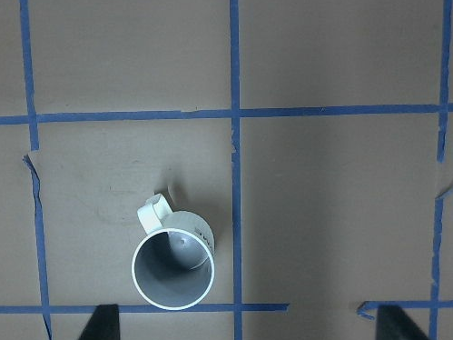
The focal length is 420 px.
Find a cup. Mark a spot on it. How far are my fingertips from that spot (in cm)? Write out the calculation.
Where the fingertips would meet: at (244, 315), depth ≈ 16.0 cm
Cup: at (172, 265), depth ≈ 50.5 cm
Ahead = object depth − fingertip depth = 50.5 − 16.0 = 34.5 cm
Right of the fingertips ≈ -6.2 cm
Down from the fingertips ≈ 6.5 cm
Distance = √(ahead² + right² + down²) = √(34.5² + (-6.2)² + 6.5²) = 35.7 cm
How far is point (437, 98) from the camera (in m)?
0.480
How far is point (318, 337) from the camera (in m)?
0.518
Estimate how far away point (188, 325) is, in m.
0.520
